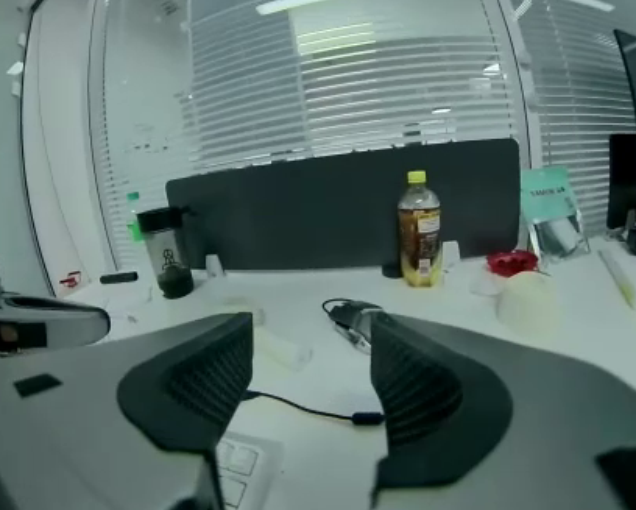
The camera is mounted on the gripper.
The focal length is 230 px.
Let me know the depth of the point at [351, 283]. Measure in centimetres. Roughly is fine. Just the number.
48
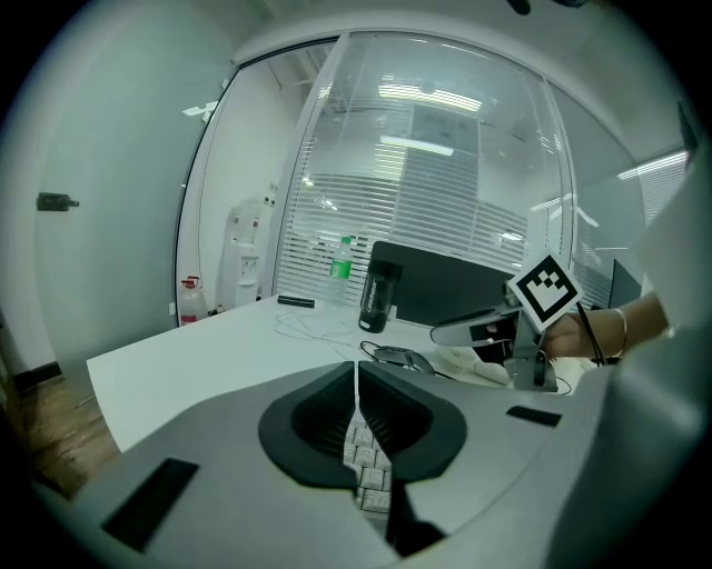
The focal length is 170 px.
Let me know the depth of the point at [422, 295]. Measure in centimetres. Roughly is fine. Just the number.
52
